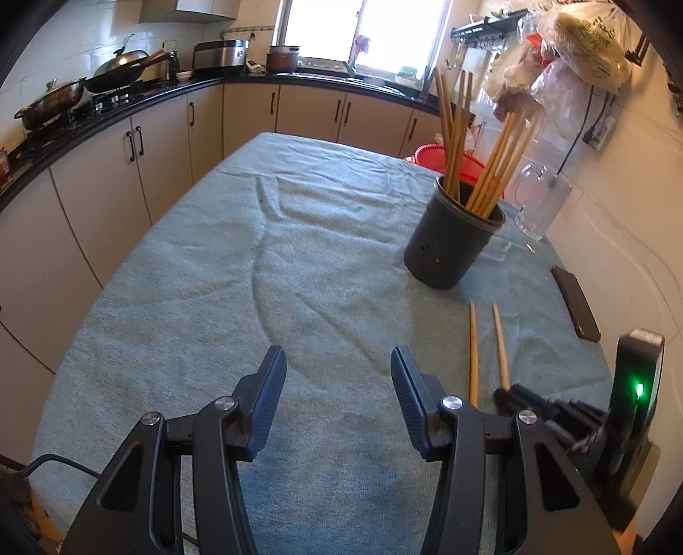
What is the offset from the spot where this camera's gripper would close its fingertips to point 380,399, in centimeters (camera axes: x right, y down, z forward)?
(3.1, 5.2, 5.4)

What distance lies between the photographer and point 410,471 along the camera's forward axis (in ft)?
0.484

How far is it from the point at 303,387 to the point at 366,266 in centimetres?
14.6

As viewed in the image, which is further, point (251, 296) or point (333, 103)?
point (333, 103)

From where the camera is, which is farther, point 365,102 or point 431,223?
point 365,102

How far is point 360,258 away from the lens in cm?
28.3

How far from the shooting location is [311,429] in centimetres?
16.0

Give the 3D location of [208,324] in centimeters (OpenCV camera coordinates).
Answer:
(-10.7, 3.3, 19.4)

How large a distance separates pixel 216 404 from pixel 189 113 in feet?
4.572

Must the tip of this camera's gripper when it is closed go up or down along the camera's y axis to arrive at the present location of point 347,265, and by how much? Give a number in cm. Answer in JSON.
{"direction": "up", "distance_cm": 5.4}

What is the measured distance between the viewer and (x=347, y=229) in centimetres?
31.2

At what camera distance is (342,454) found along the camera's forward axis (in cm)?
15.1

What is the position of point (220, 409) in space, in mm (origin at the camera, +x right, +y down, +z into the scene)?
(-38, 40, 71)

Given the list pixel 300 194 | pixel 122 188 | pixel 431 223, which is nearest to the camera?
pixel 431 223

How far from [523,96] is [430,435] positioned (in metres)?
1.142

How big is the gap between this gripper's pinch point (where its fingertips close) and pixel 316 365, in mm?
71

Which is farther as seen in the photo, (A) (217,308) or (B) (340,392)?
(A) (217,308)

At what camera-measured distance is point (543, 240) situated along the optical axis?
0.461 metres

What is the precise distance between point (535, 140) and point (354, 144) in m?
0.988

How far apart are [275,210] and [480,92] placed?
1474 mm

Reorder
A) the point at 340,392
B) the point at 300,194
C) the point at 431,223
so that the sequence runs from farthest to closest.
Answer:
the point at 300,194 > the point at 431,223 > the point at 340,392

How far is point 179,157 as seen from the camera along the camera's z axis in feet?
3.267

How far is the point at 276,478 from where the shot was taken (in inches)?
5.14

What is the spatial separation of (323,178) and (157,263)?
0.276 m

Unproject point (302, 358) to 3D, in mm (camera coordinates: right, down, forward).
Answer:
(-28, 57, 195)

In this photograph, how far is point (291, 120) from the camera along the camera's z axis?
1.259 metres

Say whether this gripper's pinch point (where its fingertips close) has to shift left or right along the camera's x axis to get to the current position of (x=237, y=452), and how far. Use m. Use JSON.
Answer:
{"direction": "left", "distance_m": 0.030}
